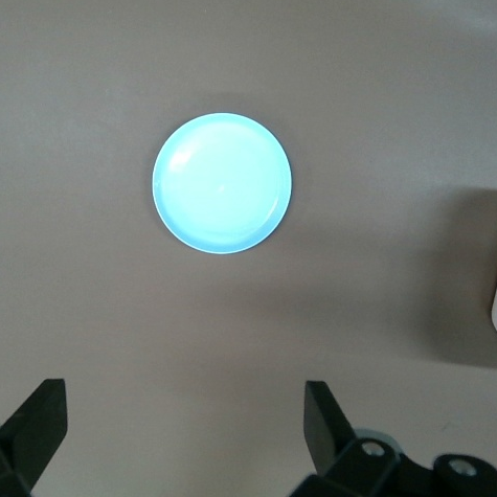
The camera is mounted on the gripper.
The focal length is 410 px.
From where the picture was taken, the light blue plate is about 0.550 meters away.
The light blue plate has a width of 0.185 meters.
